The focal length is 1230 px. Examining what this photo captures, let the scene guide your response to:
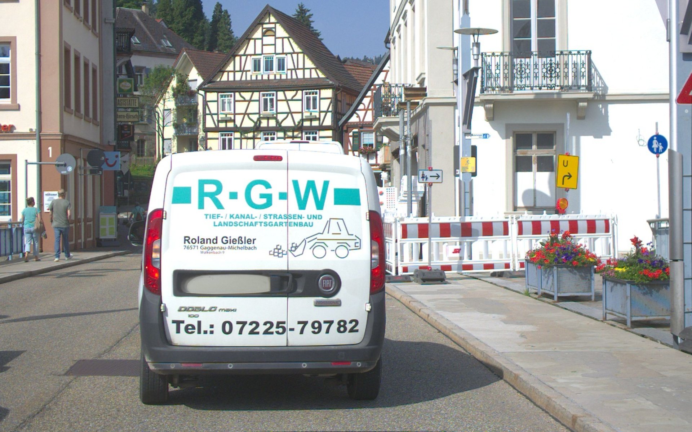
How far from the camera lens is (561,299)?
16.9 metres

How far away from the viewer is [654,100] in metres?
27.1

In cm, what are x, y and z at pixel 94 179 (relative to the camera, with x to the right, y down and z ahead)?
(-805, -102, 3988)

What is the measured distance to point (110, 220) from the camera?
45.1 m

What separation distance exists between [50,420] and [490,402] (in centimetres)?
319

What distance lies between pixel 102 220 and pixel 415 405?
35.1 m

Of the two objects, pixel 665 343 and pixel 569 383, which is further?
pixel 665 343

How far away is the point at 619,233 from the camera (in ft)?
74.5

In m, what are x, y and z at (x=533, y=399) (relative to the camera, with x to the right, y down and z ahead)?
(1.44, 1.41, 9.35)

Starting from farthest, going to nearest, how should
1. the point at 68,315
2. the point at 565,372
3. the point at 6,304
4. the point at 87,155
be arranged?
the point at 87,155 > the point at 6,304 > the point at 68,315 > the point at 565,372

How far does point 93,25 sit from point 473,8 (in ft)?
69.4

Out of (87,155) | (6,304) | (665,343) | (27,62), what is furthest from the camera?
(87,155)

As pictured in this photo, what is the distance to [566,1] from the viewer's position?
27.4 metres

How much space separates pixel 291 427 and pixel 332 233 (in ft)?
4.33

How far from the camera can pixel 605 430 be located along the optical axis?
764 centimetres

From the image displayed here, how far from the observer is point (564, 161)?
2749cm

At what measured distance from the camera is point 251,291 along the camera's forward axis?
8534 millimetres

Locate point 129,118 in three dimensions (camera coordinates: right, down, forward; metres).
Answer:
(-8.11, -3.52, 46.85)

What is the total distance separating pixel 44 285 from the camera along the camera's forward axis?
2196cm

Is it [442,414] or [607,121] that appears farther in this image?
[607,121]

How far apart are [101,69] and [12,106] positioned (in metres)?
6.90

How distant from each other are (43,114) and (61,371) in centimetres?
2724
